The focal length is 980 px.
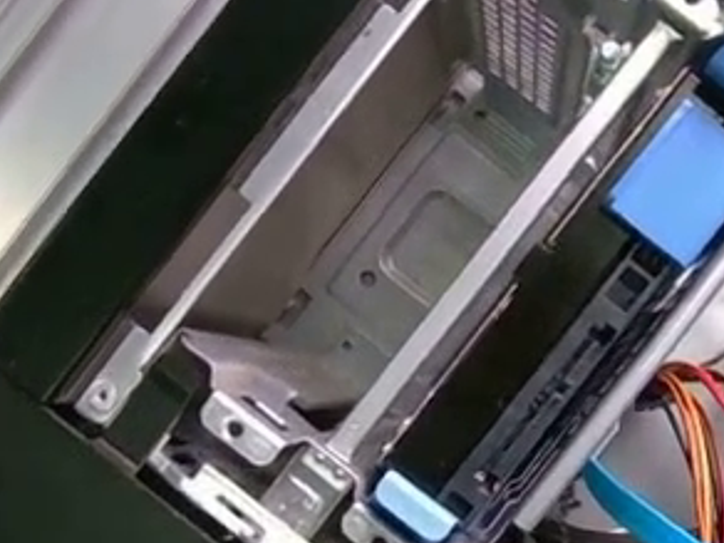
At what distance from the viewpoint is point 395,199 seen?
35.2 cm

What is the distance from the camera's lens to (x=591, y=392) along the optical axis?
195mm

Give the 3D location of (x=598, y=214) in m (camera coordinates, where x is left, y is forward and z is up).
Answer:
(-0.047, 0.192, 0.011)

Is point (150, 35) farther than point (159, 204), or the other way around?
point (150, 35)

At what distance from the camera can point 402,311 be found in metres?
0.348

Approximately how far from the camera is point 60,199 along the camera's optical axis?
0.378 m

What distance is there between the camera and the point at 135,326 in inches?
7.50

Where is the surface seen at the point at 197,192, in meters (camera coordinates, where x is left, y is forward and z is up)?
(0.029, 0.186, 0.014)

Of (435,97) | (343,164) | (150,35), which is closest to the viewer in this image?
(343,164)

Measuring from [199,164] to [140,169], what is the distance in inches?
0.43

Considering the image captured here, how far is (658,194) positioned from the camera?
18.7cm

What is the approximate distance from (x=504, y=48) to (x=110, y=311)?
0.533 feet

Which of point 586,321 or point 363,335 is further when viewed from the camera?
point 363,335

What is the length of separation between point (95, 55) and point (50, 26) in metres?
0.020

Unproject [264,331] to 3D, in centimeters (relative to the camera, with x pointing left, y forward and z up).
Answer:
(3.4, 35.4, -2.2)

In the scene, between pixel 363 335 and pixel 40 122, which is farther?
pixel 40 122

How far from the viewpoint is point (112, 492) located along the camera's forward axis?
18.2 cm

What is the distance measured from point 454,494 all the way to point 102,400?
0.227ft

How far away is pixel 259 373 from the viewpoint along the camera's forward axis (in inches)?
8.98

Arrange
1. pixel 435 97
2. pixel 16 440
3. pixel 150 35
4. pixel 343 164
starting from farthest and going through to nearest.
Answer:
pixel 150 35, pixel 435 97, pixel 343 164, pixel 16 440

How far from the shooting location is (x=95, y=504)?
0.183m

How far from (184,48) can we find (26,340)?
0.211m

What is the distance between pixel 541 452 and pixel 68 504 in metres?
0.090
